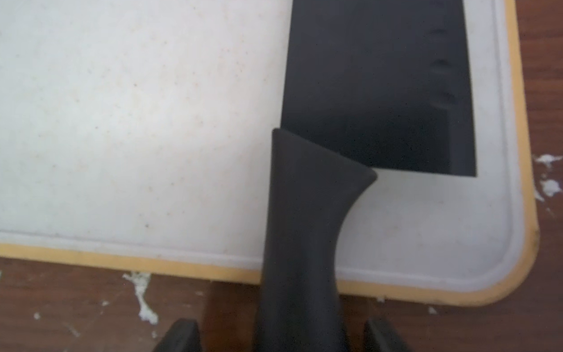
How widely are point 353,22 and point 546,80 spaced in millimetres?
80

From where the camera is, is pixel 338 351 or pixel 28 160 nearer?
pixel 338 351

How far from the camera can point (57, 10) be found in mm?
125

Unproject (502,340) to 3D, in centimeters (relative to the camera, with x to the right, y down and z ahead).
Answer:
(7.4, 5.1, 10.8)

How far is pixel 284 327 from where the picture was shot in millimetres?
89

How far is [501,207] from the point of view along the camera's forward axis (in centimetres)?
11.2

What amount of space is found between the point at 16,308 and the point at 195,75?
0.105 meters

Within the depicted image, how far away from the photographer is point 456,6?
12.3cm

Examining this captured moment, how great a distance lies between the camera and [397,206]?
112 millimetres

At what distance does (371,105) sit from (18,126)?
14.3cm

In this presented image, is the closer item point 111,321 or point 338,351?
point 338,351

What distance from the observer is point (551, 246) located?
0.114 metres

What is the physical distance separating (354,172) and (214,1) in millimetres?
92

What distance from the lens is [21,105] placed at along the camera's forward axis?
0.388 ft

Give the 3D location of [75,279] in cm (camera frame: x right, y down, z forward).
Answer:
(-7.6, 3.5, 11.0)

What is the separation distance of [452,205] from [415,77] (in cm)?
4.7

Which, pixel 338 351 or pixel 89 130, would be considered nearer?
pixel 338 351

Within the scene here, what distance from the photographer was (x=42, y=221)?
0.111 m

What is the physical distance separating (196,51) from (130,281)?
0.288 ft

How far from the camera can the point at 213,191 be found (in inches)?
4.45

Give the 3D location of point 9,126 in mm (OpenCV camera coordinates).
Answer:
(-112, -19, 117)
